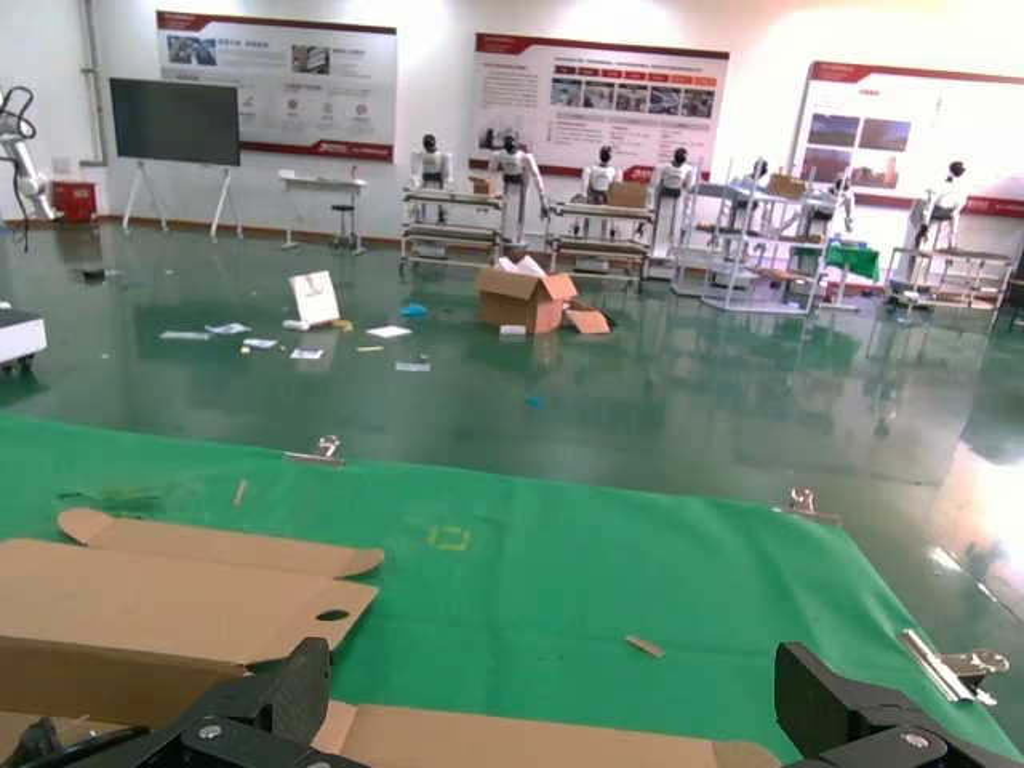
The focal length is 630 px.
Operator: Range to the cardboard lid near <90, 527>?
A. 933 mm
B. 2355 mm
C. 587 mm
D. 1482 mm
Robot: C
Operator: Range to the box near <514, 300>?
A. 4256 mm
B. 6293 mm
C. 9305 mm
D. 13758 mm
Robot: A
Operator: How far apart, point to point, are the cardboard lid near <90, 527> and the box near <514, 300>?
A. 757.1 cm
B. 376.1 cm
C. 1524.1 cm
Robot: B
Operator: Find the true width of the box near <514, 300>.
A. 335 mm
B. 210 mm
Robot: A
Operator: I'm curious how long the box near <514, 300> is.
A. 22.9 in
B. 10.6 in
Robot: A
